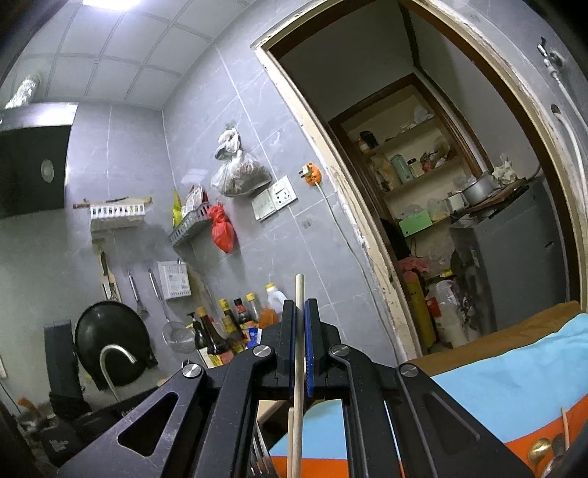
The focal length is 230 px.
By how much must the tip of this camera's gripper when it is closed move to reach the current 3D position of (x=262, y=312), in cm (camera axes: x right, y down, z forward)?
(-11.2, 17.9, 60.2)

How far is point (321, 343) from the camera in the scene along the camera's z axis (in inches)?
3.33

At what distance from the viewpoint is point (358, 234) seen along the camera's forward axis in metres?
0.624

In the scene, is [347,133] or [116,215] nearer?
[116,215]

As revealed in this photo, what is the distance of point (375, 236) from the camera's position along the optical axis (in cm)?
62.0

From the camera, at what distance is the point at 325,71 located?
1.574 metres

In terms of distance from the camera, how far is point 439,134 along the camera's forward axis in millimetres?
1462

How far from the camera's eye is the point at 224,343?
724mm

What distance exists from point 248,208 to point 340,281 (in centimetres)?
41.9

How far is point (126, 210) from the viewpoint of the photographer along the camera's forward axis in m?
0.700

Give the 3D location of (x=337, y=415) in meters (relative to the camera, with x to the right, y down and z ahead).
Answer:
(0.069, 0.272, 0.290)

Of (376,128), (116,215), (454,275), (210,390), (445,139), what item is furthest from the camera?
(376,128)

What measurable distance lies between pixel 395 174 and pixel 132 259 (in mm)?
1897

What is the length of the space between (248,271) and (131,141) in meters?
1.003

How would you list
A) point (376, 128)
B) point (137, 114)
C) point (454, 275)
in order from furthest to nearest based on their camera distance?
point (376, 128)
point (454, 275)
point (137, 114)

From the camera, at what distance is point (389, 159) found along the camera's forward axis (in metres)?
1.729

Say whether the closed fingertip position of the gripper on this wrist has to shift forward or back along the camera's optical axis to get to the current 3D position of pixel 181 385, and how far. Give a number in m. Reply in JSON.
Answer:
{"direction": "back", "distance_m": 0.073}

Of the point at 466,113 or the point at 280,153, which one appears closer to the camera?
the point at 280,153

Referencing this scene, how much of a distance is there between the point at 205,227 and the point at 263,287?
0.378 meters

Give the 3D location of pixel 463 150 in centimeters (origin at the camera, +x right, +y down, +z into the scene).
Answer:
(130.2, -75.2, 126.3)

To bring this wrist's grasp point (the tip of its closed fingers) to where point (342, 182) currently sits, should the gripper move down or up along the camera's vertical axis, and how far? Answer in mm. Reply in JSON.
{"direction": "up", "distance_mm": 229}

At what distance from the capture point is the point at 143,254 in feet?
2.679

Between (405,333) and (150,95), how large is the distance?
1797 millimetres

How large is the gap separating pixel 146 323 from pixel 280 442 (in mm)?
714

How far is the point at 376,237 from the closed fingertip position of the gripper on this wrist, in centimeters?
54.8

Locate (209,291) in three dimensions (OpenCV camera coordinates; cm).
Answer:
(-40.8, 20.4, 100.5)

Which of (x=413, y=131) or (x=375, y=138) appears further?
(x=375, y=138)
